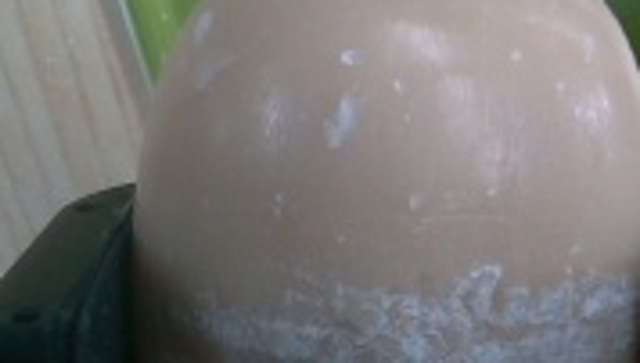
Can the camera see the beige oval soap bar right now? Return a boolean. true
